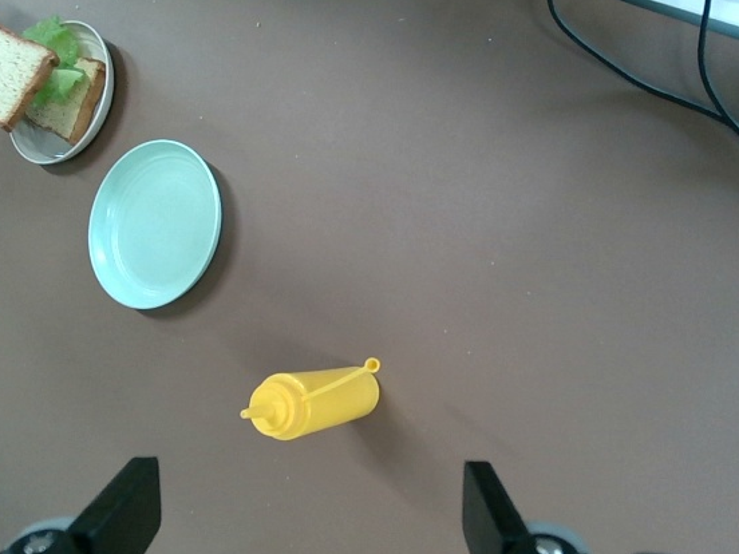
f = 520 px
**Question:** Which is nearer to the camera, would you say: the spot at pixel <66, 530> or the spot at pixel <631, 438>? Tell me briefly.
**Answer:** Looks like the spot at pixel <66, 530>.

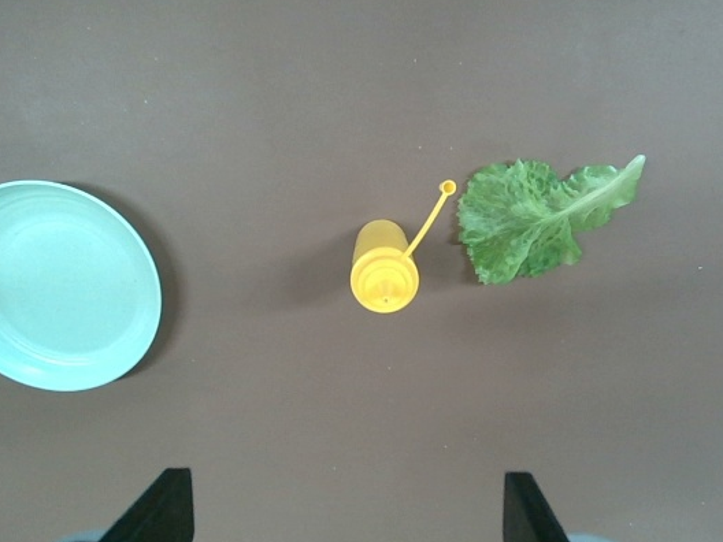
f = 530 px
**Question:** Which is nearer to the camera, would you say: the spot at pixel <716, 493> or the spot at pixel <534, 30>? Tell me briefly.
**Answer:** Looks like the spot at pixel <534, 30>.

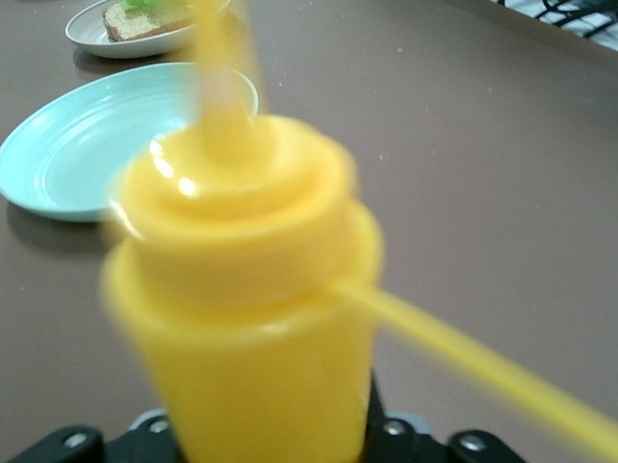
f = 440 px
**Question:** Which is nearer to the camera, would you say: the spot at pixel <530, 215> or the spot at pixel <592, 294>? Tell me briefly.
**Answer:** Looks like the spot at pixel <592, 294>.

